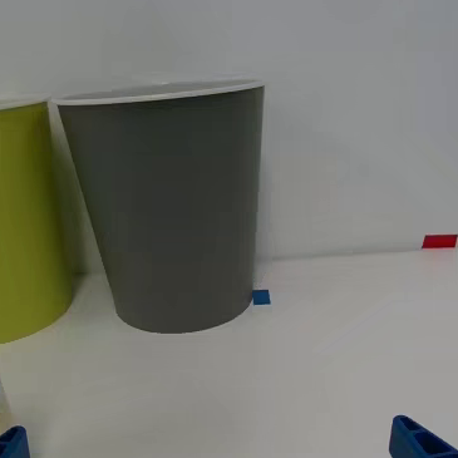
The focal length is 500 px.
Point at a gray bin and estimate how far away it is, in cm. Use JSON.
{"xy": [171, 198], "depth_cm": 43.1}
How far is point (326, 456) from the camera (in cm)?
33.7
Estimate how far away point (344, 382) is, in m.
0.41
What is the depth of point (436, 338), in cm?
46.1
